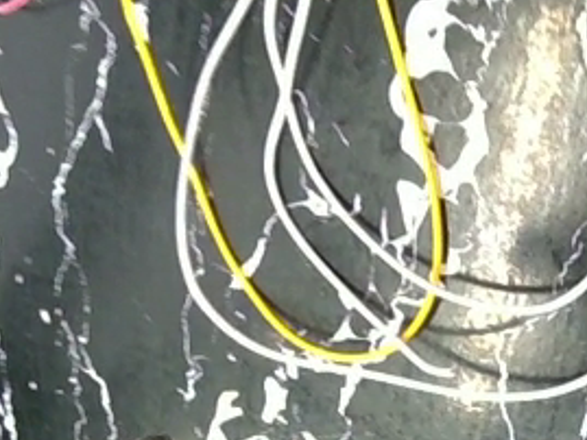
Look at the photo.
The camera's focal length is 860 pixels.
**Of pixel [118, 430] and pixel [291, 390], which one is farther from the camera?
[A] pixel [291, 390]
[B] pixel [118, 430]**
[B] pixel [118, 430]

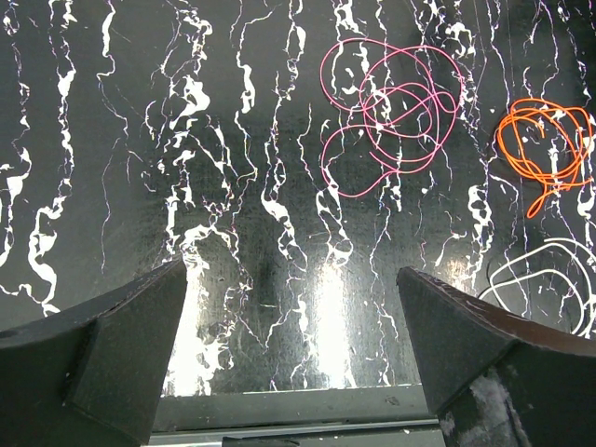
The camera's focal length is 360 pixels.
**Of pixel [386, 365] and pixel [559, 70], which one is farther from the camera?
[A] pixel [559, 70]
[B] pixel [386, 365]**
[A] pixel [559, 70]

